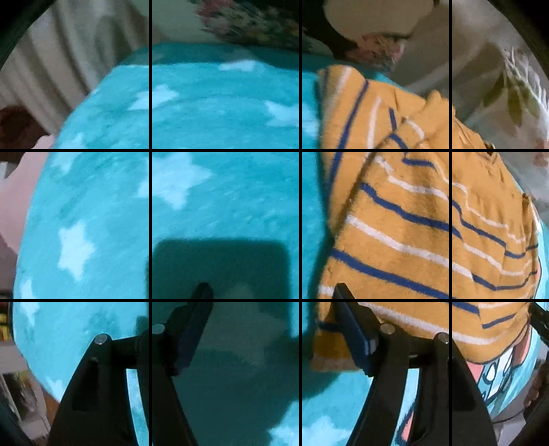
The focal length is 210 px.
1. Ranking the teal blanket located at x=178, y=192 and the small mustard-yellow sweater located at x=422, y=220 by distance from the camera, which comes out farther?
the teal blanket
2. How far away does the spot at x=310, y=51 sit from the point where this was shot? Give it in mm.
around 175 mm
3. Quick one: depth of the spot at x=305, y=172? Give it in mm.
around 143 mm
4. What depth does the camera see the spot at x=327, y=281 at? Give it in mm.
around 109 mm
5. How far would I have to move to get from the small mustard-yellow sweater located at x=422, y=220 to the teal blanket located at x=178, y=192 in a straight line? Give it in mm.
around 162 mm
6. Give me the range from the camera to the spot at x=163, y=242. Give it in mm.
around 123 mm
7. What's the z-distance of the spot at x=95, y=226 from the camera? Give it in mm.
around 121 mm
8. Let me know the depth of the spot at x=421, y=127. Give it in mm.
around 121 mm
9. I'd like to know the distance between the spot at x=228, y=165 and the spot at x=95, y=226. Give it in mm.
around 116 mm
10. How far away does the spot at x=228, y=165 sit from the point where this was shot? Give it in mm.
around 140 mm
